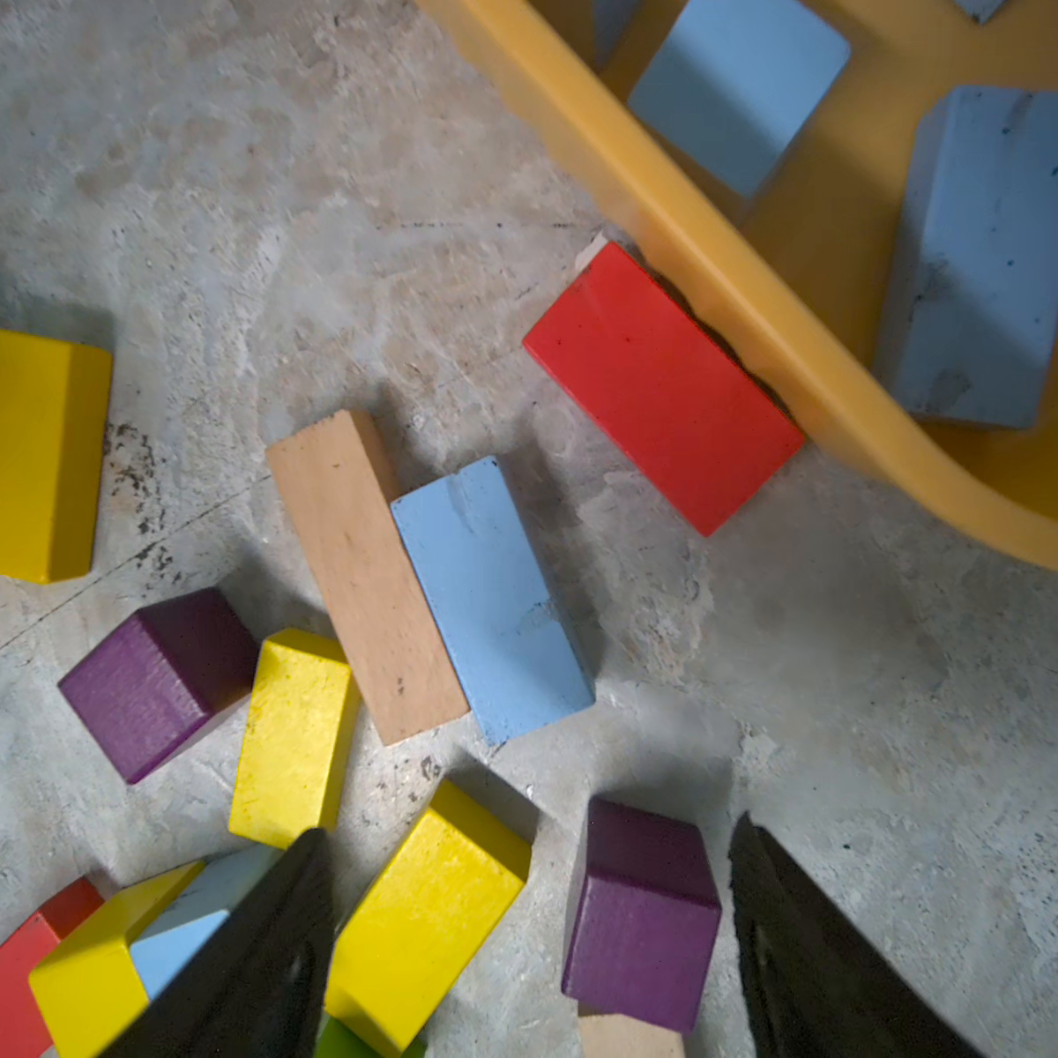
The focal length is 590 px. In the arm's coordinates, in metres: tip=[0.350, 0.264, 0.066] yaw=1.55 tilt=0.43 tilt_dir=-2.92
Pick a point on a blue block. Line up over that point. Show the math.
Blue block: at (525, 681)
Where the gripper would land: (543, 740)
Gap right in the picture ~ -0.005 m
Gap up in the picture ~ 0.014 m
Picture right, in the arm's axes = (cos(yaw), sin(yaw)) = (cos(1.55), sin(1.55)) = (0.021, 1.000)
Picture up, in the arm's axes = (-sin(yaw), cos(yaw)) = (-1.000, 0.021)
Move = gap right * picture right + gap up * picture up = -0.005 * (0.021, 1.000) + 0.014 * (-1.000, 0.021) = (-0.014, -0.005) m
Target = tip + move = (0.350, 0.264) + (-0.014, -0.005) = (0.336, 0.259) m
Length of the move = sqrt((-0.014)**2 + (-0.005)**2) = 0.015 m
Already lined up (within 0.02 m)? 0.015 < 0.02, so yes
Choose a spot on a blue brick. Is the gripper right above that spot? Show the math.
Blue brick: at (748, 63)
Where the gripper would land: (543, 740)
Gap right in the picture ~ 0.037 m
Gap up in the picture ~ 0.129 m
Picture right, in the arm's axes = (cos(yaw), sin(yaw)) = (cos(1.55), sin(1.55)) = (0.021, 1.000)
Picture up, in the arm's axes = (-sin(yaw), cos(yaw)) = (-1.000, 0.021)
Move = gap right * picture right + gap up * picture up = 0.037 * (0.021, 1.000) + 0.129 * (-1.000, 0.021) = (-0.128, 0.040) m
Target = tip + move = (0.350, 0.264) + (-0.128, 0.040) = (0.222, 0.304) m
Length of the move = sqrt((-0.128)**2 + 0.040**2) = 0.134 m
Lined up (within 0.02 m)? 0.134 >= 0.02, so no
